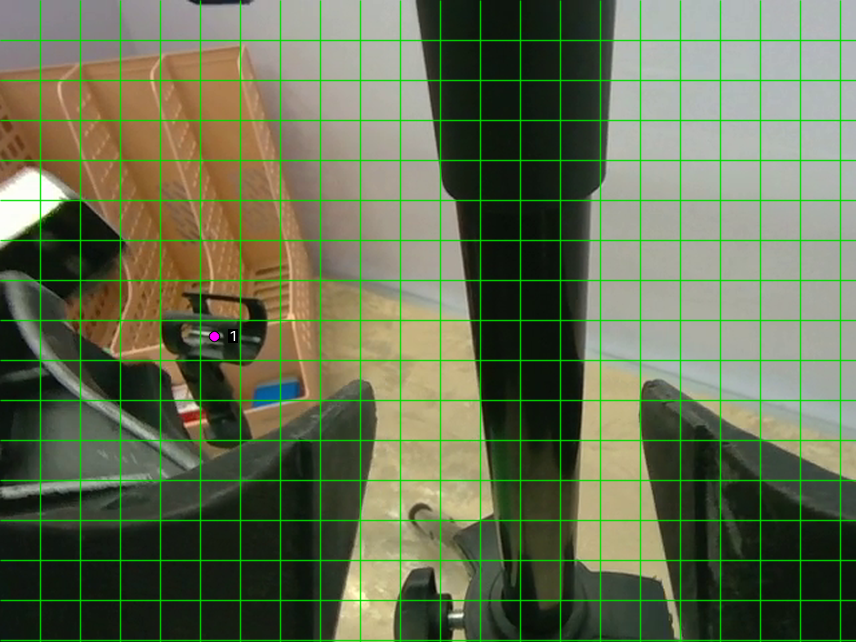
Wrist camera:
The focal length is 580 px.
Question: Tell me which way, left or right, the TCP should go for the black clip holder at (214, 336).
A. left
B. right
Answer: A. left

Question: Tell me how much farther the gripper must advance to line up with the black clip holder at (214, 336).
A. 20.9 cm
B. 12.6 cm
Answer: B. 12.6 cm

